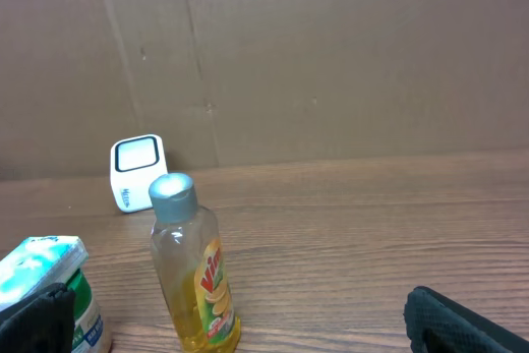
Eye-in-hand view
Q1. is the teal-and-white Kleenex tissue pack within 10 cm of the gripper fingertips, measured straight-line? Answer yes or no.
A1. No.

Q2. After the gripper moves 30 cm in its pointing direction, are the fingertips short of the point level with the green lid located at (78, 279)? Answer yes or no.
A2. No.

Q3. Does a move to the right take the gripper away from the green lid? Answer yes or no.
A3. Yes.

